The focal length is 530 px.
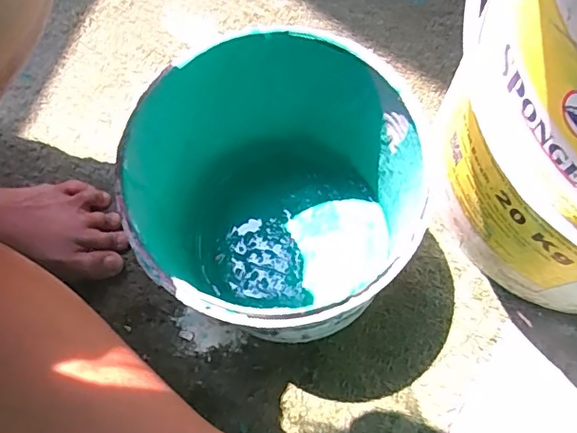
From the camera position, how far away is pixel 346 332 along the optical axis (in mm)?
455

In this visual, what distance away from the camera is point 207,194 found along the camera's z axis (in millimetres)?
461

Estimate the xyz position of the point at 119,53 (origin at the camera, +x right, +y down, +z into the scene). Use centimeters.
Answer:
(-17.4, -16.7, 55.4)

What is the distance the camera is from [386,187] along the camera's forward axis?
1.422ft

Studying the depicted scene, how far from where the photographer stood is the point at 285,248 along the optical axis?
47.4 centimetres

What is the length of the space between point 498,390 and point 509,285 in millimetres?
90

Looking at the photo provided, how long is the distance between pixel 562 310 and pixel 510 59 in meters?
0.263

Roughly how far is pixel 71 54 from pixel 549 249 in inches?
19.26

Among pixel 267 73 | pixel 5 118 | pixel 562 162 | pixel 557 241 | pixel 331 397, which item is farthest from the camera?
pixel 5 118

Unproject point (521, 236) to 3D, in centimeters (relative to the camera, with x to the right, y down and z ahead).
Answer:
(15.8, 1.4, 35.2)

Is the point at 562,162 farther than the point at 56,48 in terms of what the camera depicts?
No

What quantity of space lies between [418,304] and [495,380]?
91 millimetres

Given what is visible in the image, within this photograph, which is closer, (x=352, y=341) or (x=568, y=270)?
(x=568, y=270)

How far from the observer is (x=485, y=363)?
449 mm

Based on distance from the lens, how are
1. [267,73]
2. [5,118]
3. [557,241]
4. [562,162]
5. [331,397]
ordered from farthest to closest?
[5,118]
[331,397]
[267,73]
[557,241]
[562,162]

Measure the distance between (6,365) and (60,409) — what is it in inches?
1.14

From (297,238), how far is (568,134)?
274 millimetres

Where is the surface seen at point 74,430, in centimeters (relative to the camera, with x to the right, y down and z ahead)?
(-9.1, 9.1, 23.1)

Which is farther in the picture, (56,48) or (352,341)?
(56,48)

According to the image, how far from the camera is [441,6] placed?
54.4cm

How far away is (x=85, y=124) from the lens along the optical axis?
537 mm

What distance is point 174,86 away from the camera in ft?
1.095

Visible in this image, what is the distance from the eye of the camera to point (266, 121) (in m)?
0.432
